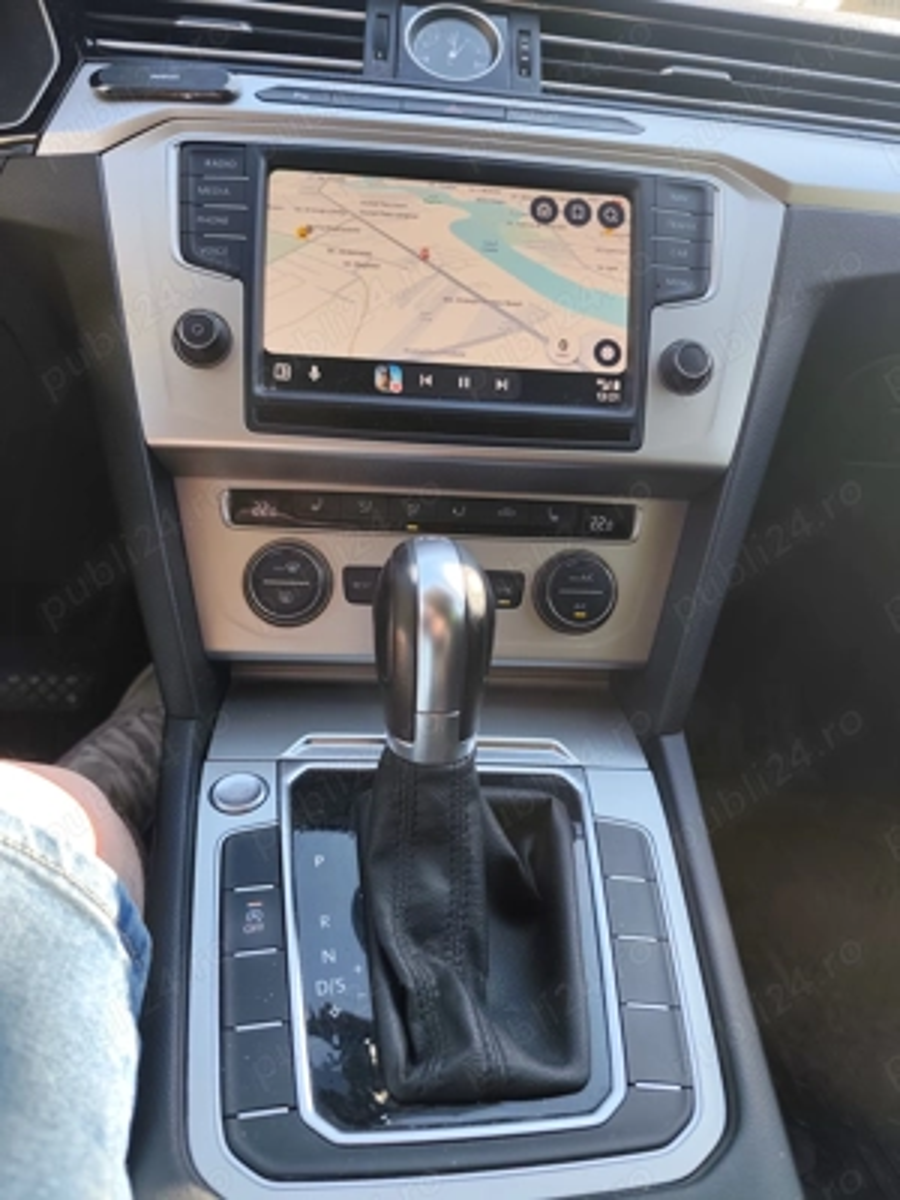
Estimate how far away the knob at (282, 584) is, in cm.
38.4
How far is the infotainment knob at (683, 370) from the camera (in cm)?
38.2
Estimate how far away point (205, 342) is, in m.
0.356
